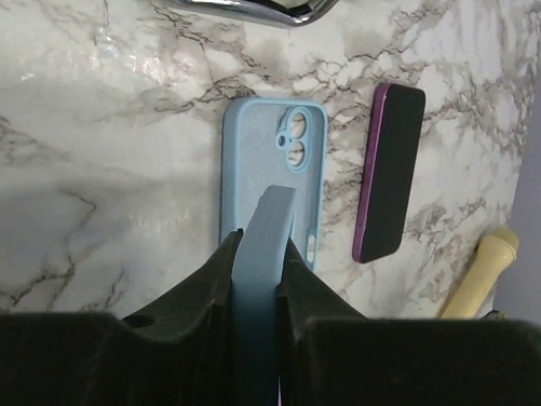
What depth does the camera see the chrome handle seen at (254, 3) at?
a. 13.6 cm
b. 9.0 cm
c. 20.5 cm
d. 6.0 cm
c.
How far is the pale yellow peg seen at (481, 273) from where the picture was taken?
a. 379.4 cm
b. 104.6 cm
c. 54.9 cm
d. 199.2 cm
c.
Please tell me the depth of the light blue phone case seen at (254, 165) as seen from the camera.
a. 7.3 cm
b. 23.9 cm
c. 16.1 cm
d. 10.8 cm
b.
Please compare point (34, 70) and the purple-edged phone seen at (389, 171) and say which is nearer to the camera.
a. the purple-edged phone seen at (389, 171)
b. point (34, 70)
b.
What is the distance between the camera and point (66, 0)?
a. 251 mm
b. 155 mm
b.
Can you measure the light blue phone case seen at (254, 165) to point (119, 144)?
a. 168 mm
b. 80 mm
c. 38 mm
b.
